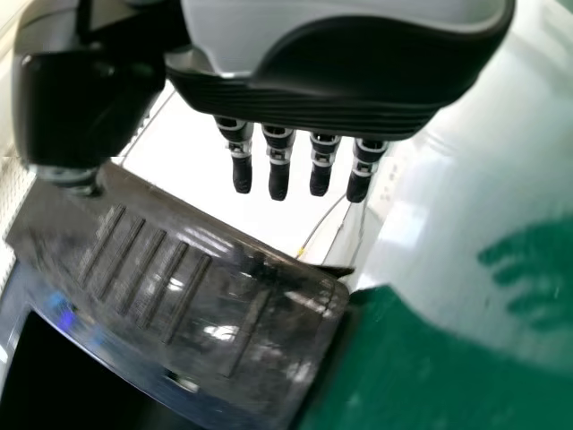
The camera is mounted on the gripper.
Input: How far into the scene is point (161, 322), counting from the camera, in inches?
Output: 7.5in.
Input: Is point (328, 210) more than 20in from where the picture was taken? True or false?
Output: True.
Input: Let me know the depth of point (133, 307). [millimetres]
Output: 192mm.
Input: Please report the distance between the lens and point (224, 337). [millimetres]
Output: 193mm.
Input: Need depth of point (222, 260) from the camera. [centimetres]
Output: 20.5cm.
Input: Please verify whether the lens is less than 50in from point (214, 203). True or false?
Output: True.
